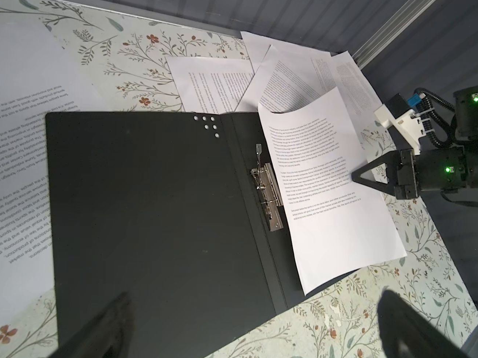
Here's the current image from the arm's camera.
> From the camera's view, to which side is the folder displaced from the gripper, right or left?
left
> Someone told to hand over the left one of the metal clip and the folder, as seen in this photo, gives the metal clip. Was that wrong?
yes
